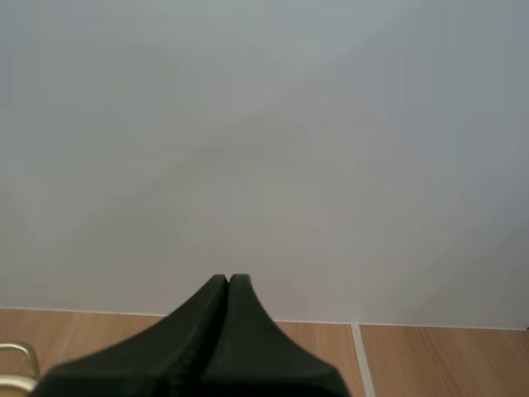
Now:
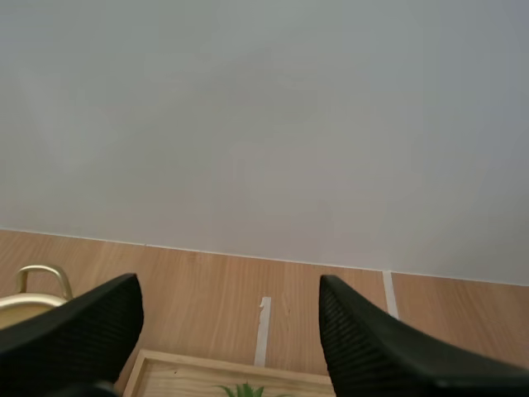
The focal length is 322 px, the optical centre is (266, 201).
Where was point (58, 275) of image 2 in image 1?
[26, 352]
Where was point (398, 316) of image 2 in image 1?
[369, 369]
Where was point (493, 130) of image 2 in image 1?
[423, 195]
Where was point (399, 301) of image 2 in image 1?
[369, 354]
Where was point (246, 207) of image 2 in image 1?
[217, 271]
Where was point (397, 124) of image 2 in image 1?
[344, 193]
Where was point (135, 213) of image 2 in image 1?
[108, 282]
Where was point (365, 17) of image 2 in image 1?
[305, 113]
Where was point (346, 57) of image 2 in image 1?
[294, 142]
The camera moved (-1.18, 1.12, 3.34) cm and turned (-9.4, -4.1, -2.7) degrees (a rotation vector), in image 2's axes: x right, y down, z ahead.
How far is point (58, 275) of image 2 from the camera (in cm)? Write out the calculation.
Match in image 1: (26, 352)
Lens distortion: small
With the camera's turn undone = (26, 352) rotated by (9.4, 4.1, 2.7) degrees = (67, 277)
Shift in x = 67 - 58 = 9 px, too small to triangulate
Depth by eye ≈ 33.6 cm
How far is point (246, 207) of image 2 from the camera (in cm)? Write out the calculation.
Match in image 1: (217, 271)
Lens distortion: small
With the camera's turn undone = (217, 271) rotated by (9.4, 4.1, 2.7) degrees = (239, 215)
Shift in y = 215 - 207 = 8 px, too small to triangulate
Depth by eye ≈ 37.9 cm
